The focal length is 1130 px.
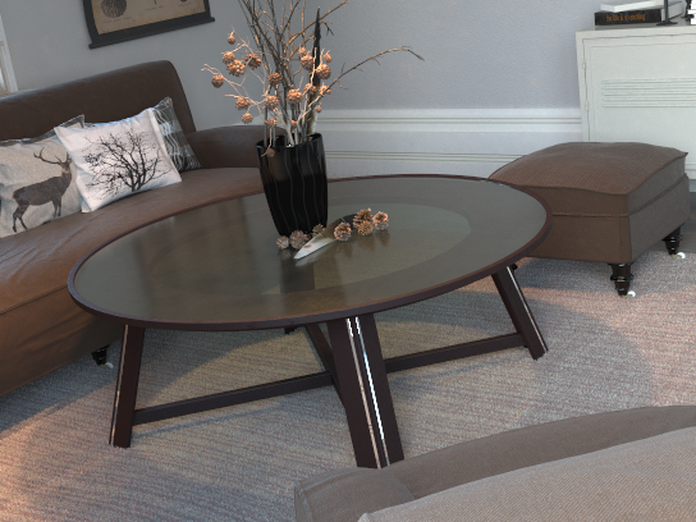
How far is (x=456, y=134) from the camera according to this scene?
5.41 metres

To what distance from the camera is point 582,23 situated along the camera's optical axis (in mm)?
4891

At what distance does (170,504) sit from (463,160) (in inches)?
122

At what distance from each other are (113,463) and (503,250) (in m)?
1.17

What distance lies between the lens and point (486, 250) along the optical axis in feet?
9.02

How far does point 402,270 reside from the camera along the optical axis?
2686 millimetres

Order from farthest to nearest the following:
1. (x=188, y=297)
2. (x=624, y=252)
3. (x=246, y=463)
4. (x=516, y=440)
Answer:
(x=624, y=252), (x=246, y=463), (x=188, y=297), (x=516, y=440)

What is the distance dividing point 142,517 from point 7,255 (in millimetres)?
1214

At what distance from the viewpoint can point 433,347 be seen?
347 cm

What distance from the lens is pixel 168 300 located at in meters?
2.72

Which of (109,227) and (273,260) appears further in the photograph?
(109,227)

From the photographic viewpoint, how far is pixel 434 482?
1758mm

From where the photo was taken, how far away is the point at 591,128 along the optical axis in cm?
444

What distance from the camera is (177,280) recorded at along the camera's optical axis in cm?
286

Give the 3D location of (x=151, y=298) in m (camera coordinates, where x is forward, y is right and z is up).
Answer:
(2.75, -0.47, -0.09)

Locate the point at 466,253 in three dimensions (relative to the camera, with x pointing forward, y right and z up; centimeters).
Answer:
(274, 29, 2)

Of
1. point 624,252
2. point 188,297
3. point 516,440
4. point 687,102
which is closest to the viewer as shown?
point 516,440

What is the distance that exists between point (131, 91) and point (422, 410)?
6.81 ft

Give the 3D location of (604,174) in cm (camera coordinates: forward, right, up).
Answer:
(356, 81, 27)

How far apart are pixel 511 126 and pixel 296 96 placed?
253cm

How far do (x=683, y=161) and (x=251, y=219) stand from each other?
152 centimetres

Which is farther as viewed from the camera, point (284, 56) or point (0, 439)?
point (0, 439)
